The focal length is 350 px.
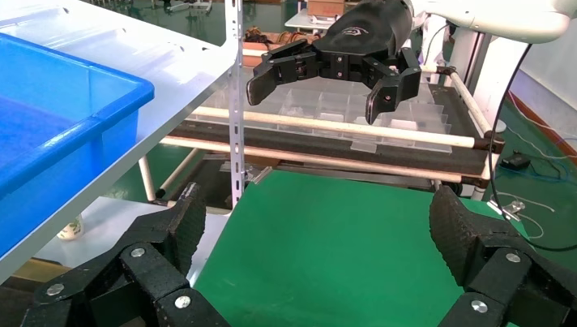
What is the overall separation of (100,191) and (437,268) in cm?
54.2

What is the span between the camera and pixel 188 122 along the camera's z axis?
1.037 metres

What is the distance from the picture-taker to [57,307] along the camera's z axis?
8.6cm

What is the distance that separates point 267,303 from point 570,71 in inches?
113.83

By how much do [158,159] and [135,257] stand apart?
1906mm

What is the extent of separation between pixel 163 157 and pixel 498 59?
1.672 m

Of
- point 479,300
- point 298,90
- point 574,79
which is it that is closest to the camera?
point 479,300

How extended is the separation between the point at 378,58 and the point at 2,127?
37.3cm

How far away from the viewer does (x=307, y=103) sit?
44.28 inches

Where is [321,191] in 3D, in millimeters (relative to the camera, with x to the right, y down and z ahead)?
(74, 62, 787)

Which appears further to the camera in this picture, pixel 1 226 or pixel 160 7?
pixel 160 7

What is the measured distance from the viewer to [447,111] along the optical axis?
1.108 metres

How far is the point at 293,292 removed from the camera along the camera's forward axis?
21.96 inches

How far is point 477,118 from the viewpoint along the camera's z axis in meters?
1.011

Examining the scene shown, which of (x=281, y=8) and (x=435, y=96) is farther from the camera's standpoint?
(x=281, y=8)

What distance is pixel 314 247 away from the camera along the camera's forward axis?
0.644 meters

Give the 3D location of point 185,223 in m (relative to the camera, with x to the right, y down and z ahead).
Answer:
(-0.038, 0.022, 0.129)

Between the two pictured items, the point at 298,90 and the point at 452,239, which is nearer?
the point at 452,239

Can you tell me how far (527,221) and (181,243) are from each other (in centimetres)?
215.0

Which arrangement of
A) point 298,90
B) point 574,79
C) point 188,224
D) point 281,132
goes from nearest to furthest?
point 188,224, point 281,132, point 298,90, point 574,79

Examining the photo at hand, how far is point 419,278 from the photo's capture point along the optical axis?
58.8 centimetres

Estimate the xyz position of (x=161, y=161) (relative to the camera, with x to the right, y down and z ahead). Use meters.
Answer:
(-0.667, -0.007, 1.882)

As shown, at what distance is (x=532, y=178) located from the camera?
85.16 inches
